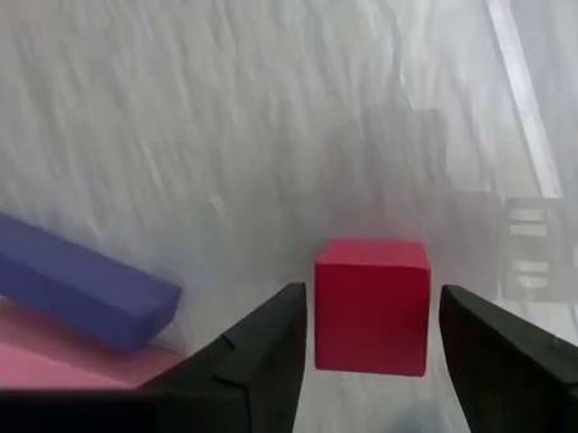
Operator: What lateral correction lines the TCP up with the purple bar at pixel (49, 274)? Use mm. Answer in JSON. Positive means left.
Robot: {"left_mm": 98}
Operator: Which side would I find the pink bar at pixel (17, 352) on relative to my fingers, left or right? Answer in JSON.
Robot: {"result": "left"}
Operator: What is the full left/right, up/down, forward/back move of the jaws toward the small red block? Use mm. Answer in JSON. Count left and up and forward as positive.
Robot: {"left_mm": 2, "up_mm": -3, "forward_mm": -6}
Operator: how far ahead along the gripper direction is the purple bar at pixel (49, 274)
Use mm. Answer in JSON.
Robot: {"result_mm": 17}
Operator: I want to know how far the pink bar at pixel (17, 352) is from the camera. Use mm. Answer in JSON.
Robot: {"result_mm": 131}
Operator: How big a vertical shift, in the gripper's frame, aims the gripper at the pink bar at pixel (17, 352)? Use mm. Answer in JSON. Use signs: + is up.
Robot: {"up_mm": -27}
